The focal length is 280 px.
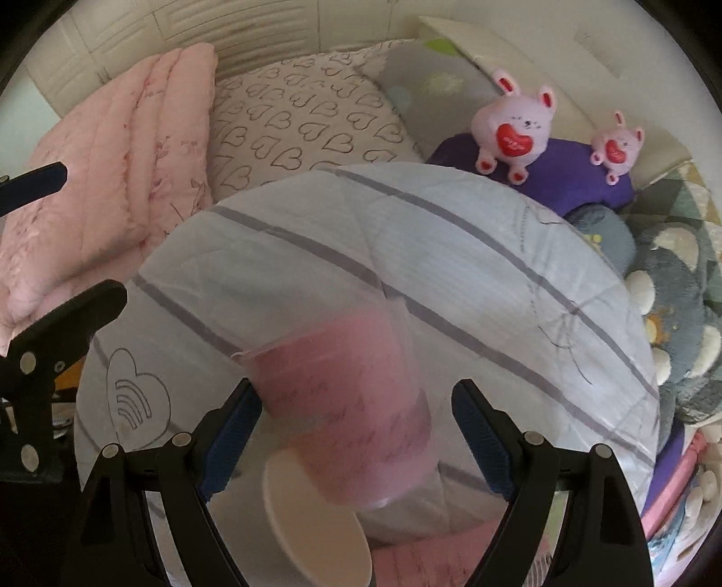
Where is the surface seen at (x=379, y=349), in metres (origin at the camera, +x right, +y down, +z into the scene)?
(0.009, 0.015, 0.101)

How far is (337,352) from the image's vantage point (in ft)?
0.32

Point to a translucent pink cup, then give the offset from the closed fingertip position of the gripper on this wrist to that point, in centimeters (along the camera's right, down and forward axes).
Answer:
[347, 415], offset (-0.4, 0.2, -3.3)

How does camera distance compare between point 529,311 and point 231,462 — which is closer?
point 231,462

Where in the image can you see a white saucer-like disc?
(315, 519)

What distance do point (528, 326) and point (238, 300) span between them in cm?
16.9

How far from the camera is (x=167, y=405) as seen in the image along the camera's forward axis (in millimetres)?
128

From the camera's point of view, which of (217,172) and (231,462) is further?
(217,172)

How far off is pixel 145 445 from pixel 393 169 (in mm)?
243

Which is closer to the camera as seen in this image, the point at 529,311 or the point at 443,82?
the point at 529,311

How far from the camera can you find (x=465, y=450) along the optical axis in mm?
131

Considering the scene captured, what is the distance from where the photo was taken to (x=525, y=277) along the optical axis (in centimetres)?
15.2

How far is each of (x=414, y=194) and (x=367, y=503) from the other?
0.551 ft

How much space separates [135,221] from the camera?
15.42 inches

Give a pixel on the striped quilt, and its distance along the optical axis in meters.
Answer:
(406,252), 0.151 meters

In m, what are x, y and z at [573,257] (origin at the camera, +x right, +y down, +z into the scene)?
(0.163, -0.039, 0.158)

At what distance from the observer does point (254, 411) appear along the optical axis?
4.12 inches

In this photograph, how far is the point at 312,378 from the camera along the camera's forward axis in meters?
0.10

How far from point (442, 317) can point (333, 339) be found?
2.83 inches

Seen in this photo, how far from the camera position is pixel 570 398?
137 mm
